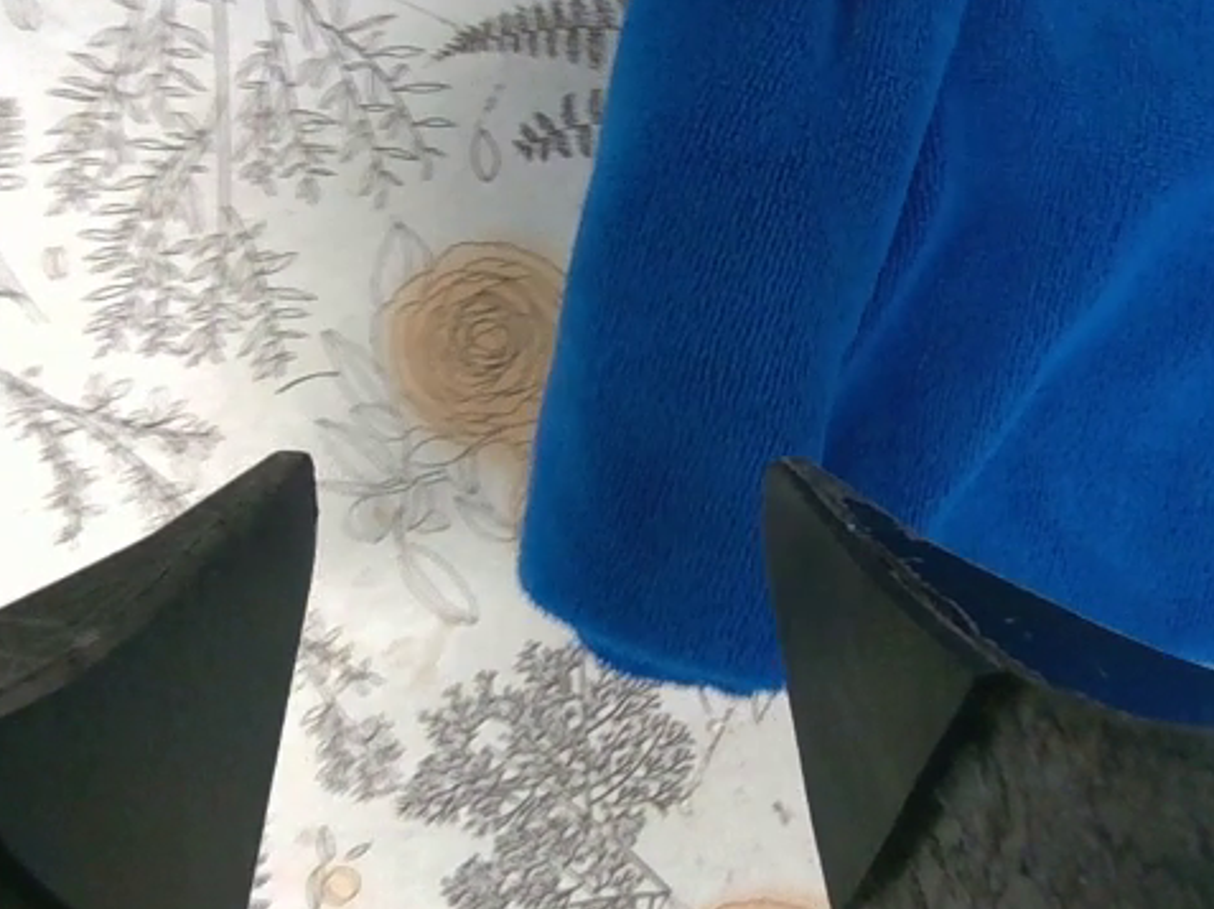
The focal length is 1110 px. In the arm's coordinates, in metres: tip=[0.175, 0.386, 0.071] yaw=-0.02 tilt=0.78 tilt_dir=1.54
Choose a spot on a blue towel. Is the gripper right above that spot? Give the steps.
Blue towel: pixel (1098, 230)
Going straight down, the gripper lands at: (536, 438)
Offset right in the image ≈ 0.098 m
Offset up in the image ≈ 0.033 m
Image right, in the arm's axes = (cos(yaw), sin(yaw)) = (cos(-0.02), sin(-0.02)) = (1.000, -0.020)
Image up, in the arm's axes = (-sin(yaw), cos(yaw)) = (0.020, 1.000)
Move = offset right * image right + offset up * image up = 0.098 * (1.000, -0.020) + 0.033 * (0.020, 1.000) = (0.099, 0.031) m
New position = tip + move = (0.175, 0.386) + (0.099, 0.031) = (0.274, 0.417) m
Length of the move = sqrt(0.099^2 + 0.031^2) = 0.104 m
Lined up (within 0.02 m)? 0.104 >= 0.02, so no
